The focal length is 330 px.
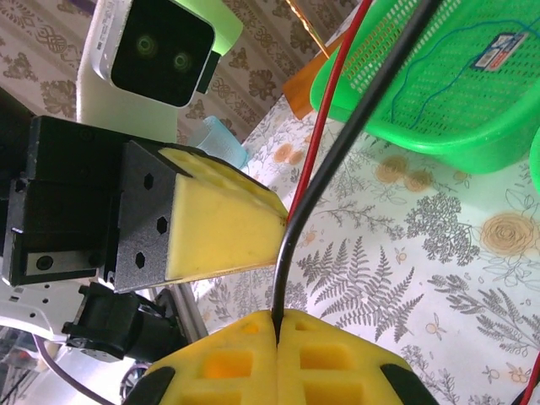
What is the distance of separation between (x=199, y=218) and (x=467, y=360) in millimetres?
254

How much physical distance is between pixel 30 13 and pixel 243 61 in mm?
369

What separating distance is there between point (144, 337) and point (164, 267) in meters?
0.40

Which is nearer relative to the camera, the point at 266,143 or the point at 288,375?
the point at 288,375

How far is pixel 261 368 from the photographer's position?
0.06 metres

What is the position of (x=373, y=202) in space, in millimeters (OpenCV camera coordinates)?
(118, 1, 387)

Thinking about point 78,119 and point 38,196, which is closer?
point 38,196

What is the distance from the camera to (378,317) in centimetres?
31.2

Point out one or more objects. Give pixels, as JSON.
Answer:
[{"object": "black cable", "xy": [332, 160]}]

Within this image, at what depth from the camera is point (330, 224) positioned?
41.3 centimetres

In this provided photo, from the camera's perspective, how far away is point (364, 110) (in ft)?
0.23

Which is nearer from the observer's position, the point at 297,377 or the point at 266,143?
the point at 297,377

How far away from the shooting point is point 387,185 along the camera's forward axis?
386 millimetres

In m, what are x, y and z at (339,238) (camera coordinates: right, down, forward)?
(0.080, 0.043, 0.392)

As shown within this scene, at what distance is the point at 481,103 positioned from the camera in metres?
0.36

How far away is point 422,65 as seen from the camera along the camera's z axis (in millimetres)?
445

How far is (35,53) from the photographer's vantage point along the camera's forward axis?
0.54 m

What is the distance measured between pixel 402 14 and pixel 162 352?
55.7 cm
